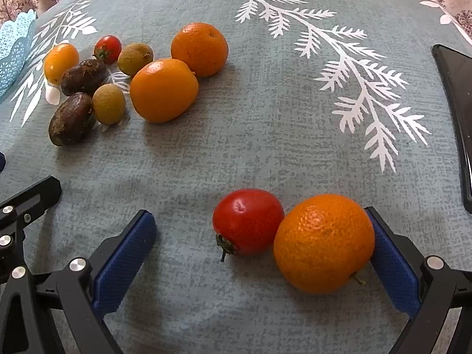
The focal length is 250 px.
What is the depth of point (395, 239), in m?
0.08
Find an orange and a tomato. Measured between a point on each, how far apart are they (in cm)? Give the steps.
Orange: pixel (324, 242), depth ~ 7.3 cm
Tomato: pixel (248, 221), depth ~ 9.0 cm
Gap in the image plane ~ 2.5 cm
Depth gap = 9.0 - 7.3 = 1.7 cm
Distance = sqrt(gap in the image plane**2 + depth gap**2) = sqrt(2.5**2 + 1.7**2) = 3.0 cm
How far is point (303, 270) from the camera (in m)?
0.07
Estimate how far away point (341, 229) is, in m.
0.07
